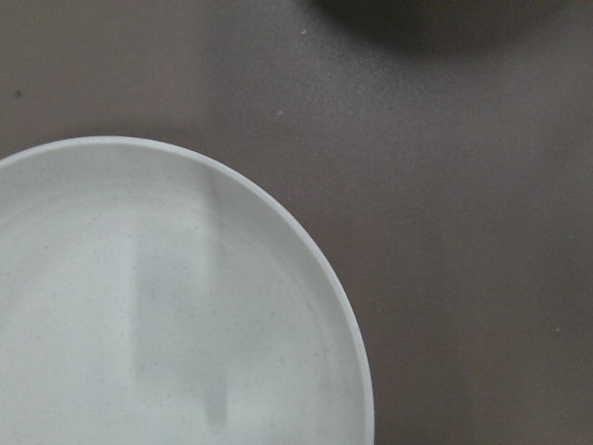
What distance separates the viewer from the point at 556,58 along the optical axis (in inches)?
6.95

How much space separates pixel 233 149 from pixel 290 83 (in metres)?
0.038

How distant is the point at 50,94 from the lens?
0.639 ft

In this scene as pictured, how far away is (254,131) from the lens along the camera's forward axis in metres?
0.185

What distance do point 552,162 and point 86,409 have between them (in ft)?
0.713

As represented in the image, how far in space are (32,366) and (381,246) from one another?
0.511ft

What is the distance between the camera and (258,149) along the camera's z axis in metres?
0.185

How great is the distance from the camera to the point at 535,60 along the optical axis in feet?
0.582

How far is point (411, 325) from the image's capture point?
17.4 cm

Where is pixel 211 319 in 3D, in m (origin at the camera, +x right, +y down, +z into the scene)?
(-0.036, 0.041, 0.177)

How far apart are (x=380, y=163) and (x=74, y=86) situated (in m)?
0.142

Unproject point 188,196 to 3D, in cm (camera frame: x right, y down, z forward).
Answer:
(-4.4, -1.0, 17.3)

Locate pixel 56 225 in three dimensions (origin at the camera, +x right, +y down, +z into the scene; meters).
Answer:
(-0.101, 0.002, 0.179)

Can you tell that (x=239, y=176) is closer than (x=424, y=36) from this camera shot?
Yes

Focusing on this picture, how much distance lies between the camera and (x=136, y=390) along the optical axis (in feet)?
0.583

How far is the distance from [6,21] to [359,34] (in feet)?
0.539

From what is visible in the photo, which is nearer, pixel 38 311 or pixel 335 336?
pixel 335 336

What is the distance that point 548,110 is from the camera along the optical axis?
0.575ft

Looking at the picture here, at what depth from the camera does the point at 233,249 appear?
174mm

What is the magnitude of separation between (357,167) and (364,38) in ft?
0.184
